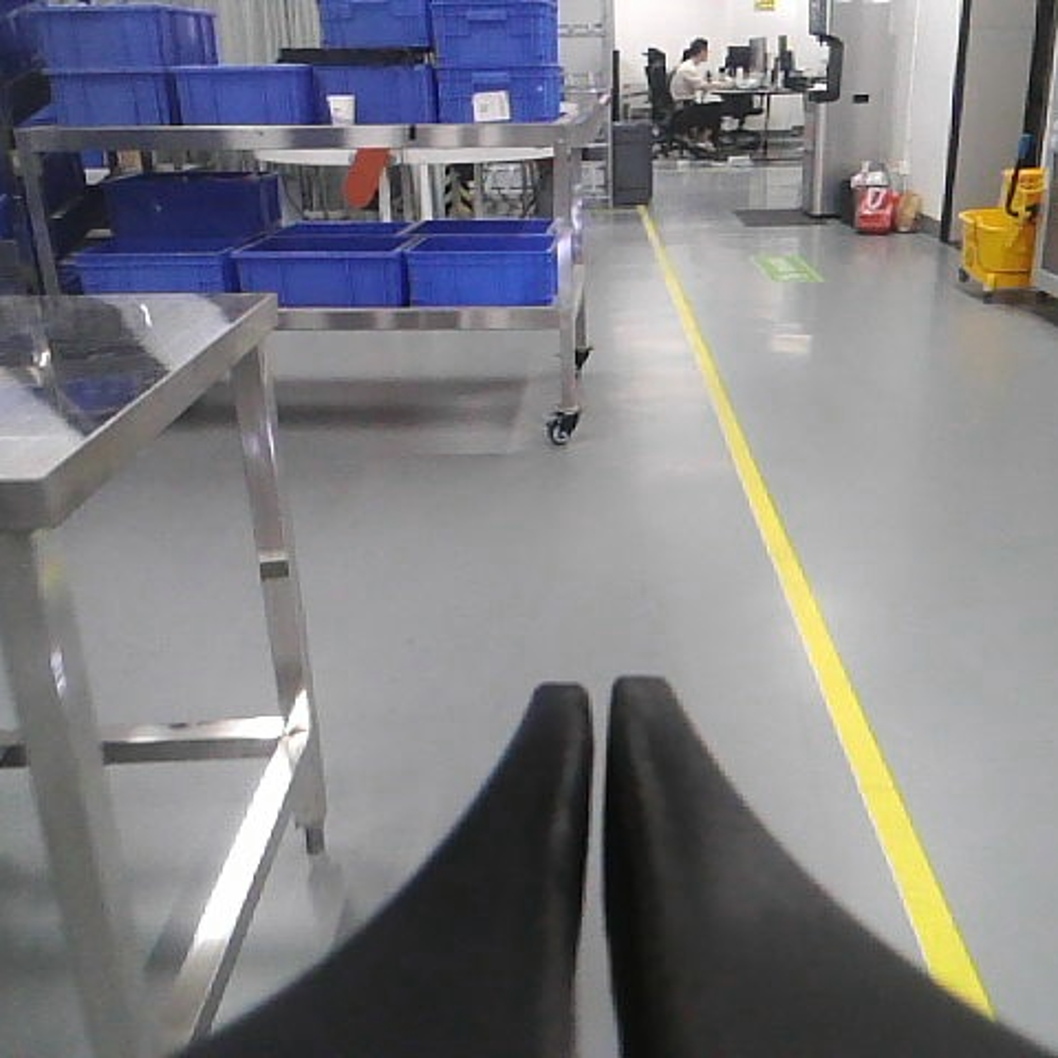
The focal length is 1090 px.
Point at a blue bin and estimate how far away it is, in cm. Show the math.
Position in the image: (457, 270)
Edges: (408, 271), (556, 271)
Apparent size = 556 − 408 = 148 px
Real size ≈ 40.6 cm
Depth = focal length × real size ÷ apparent size = 1090 × 40.6 ÷ 148 = 299.0 cm
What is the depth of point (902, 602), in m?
2.177
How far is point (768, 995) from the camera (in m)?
0.064
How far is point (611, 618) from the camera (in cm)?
212.2
